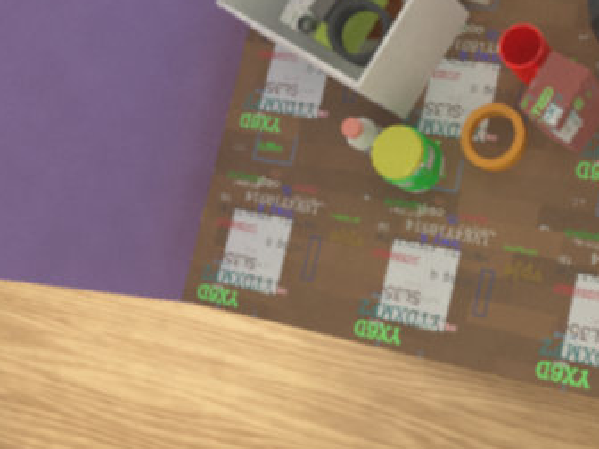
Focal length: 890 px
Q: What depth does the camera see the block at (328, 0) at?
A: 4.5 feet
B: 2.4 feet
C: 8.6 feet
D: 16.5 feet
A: A
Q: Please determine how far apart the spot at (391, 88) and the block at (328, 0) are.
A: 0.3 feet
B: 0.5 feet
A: B
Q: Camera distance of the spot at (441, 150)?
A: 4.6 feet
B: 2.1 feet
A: A
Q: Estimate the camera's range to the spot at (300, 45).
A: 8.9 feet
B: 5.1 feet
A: B
